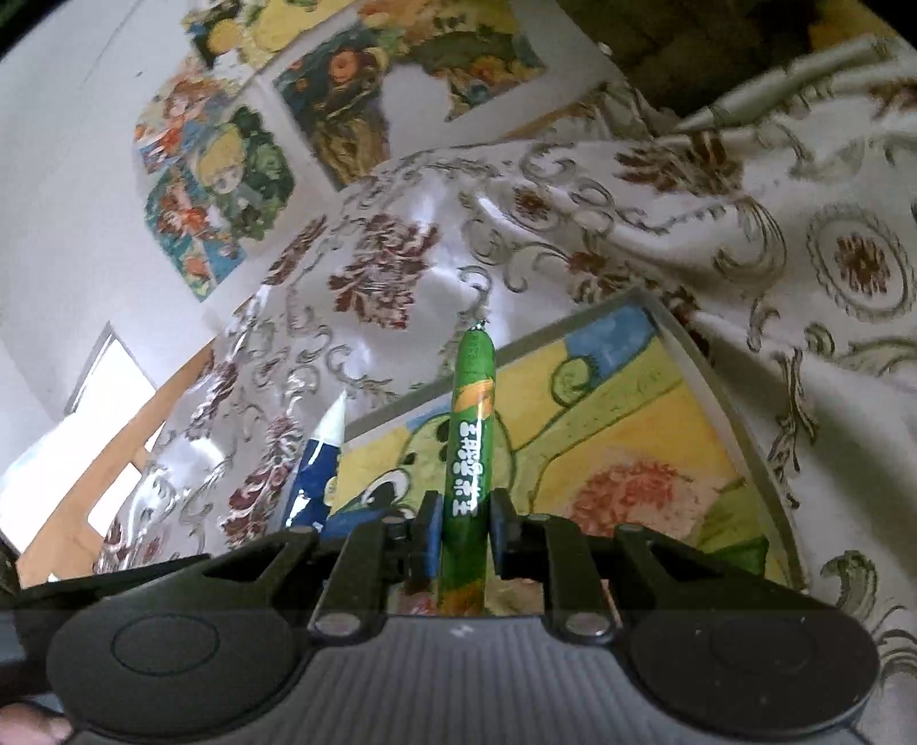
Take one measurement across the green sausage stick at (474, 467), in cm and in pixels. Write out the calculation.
Real size ~ 1.4 cm
Edges: (447, 466), (492, 469)
Apparent size = sqrt((492 - 447)**2 + (469 - 466)**2) = 45 px
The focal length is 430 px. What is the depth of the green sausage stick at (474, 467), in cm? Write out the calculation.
Distance from the camera = focal length * real size / apparent size = 430 * 1.4 / 45 = 13.4 cm
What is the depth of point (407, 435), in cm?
38.0
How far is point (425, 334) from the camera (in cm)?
42.2
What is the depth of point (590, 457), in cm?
25.0
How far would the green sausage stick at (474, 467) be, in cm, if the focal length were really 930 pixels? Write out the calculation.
Distance from the camera = focal length * real size / apparent size = 930 * 1.4 / 45 = 28.9 cm
